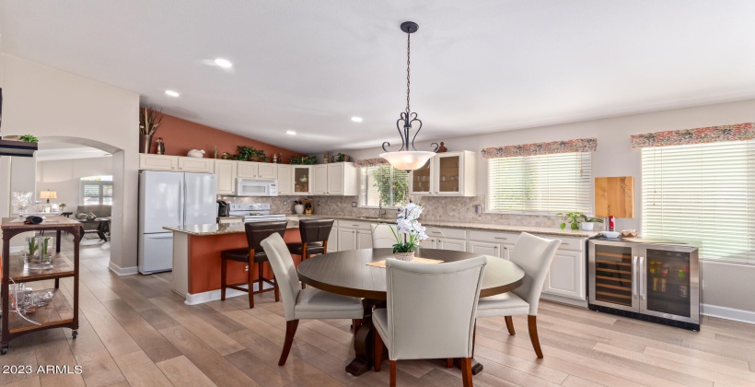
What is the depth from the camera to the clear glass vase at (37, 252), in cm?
299.8
